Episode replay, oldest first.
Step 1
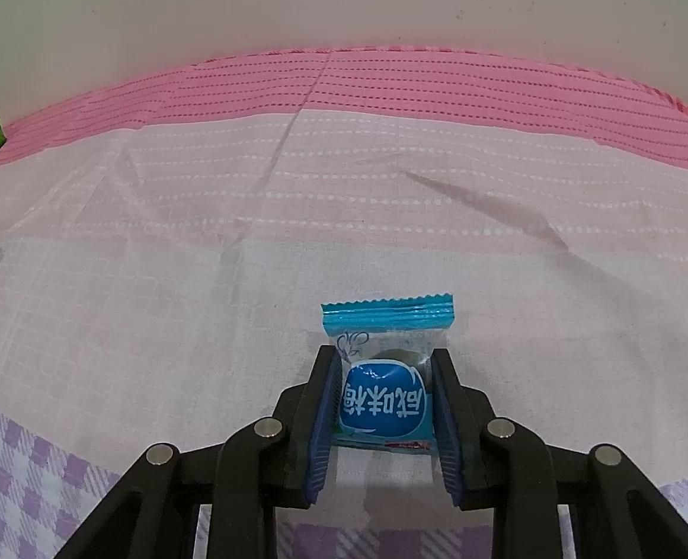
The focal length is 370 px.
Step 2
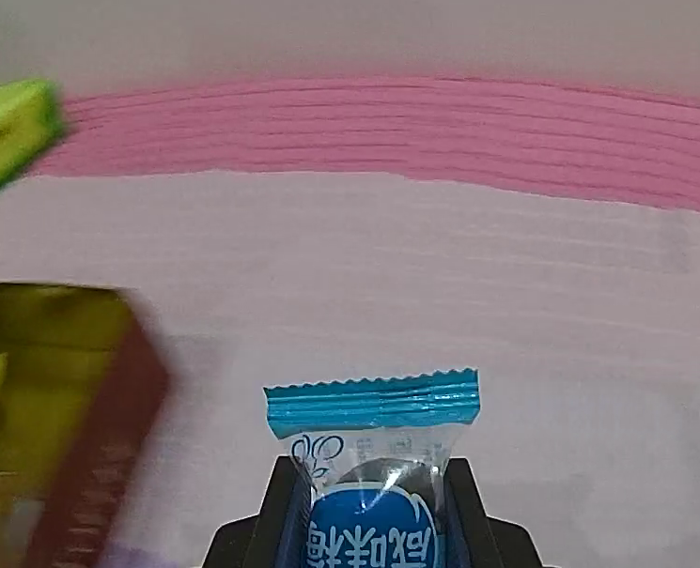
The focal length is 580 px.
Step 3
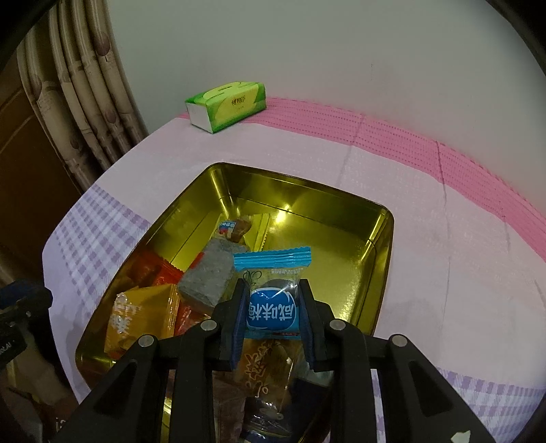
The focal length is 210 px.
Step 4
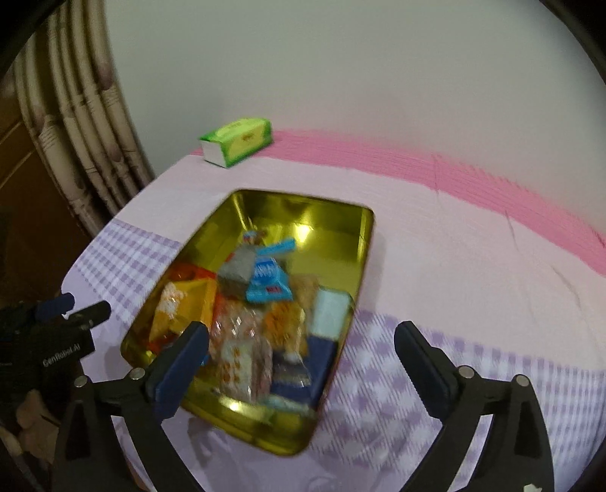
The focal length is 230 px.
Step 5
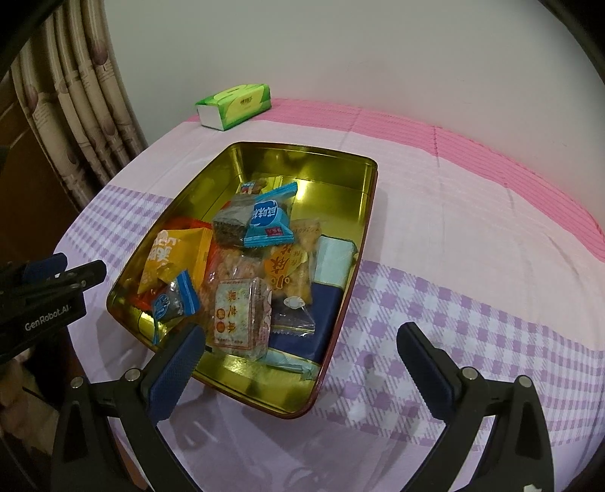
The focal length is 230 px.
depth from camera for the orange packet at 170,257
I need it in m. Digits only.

0.164

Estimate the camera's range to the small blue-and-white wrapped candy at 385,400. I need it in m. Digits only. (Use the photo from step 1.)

0.096

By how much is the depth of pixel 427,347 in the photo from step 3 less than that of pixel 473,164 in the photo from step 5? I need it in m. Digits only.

0.184

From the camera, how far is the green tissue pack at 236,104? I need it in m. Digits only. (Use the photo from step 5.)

0.363

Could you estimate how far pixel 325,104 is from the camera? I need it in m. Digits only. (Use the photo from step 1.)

0.247

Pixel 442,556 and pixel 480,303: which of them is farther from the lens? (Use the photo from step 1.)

pixel 480,303

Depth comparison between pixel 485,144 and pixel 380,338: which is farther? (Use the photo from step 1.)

pixel 485,144

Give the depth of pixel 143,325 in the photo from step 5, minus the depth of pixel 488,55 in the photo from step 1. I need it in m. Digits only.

-0.122

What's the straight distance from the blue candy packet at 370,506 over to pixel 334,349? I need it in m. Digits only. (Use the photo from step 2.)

0.159

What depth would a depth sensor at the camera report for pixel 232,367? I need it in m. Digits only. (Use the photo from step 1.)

0.127

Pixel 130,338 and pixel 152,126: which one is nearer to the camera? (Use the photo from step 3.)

pixel 130,338

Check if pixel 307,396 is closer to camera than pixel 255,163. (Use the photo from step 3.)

yes

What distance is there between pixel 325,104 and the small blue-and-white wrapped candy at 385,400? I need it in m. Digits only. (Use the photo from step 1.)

0.223

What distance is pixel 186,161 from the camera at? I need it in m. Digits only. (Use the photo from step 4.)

0.475

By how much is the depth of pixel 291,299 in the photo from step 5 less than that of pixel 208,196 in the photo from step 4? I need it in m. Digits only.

0.209

